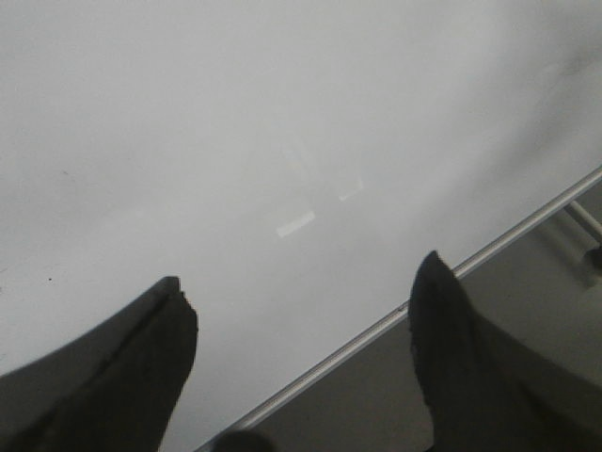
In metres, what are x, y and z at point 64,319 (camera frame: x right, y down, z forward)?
(-0.153, 0.074, 0.300)

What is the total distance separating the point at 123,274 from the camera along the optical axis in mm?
306

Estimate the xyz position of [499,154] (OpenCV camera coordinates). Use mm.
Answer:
(179, -45, 419)

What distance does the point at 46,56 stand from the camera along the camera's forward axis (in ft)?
0.79

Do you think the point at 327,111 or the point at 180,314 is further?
the point at 327,111

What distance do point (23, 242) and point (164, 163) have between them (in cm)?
9.1

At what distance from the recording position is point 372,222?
385mm

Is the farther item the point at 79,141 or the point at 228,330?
the point at 228,330

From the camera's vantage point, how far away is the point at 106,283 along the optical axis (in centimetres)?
30.3

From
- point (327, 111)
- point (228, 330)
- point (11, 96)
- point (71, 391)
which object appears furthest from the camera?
point (228, 330)

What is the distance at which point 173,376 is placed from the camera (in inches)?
4.09

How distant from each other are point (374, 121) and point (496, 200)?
0.567ft

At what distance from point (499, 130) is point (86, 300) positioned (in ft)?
1.16

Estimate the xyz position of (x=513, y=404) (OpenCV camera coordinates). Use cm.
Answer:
(3.3, 3.1, 7.2)

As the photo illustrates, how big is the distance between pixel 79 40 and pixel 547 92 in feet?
1.23

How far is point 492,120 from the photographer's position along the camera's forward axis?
397mm

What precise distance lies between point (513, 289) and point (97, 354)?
121.8cm

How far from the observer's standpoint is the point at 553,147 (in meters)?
0.45

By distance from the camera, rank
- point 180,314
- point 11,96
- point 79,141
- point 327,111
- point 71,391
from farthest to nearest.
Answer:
point 327,111 > point 79,141 > point 11,96 > point 180,314 > point 71,391

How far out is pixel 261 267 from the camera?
0.35 m

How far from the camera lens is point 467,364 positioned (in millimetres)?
87

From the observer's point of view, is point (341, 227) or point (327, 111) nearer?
point (327, 111)

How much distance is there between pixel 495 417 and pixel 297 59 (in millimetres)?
262
